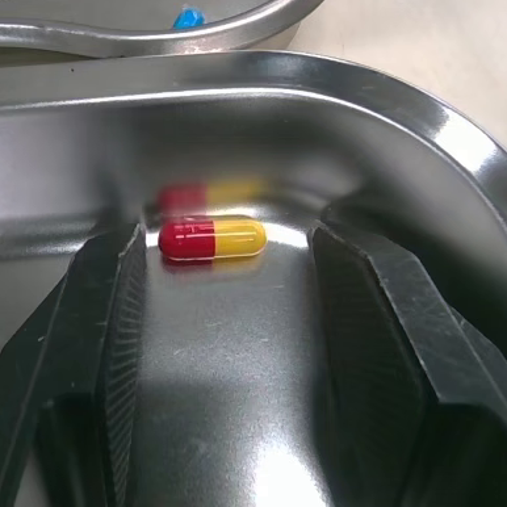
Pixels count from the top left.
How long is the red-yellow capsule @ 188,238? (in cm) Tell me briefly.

2.1 centimeters end to end.

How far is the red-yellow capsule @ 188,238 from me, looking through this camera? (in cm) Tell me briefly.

Depth: 10.1 centimeters.

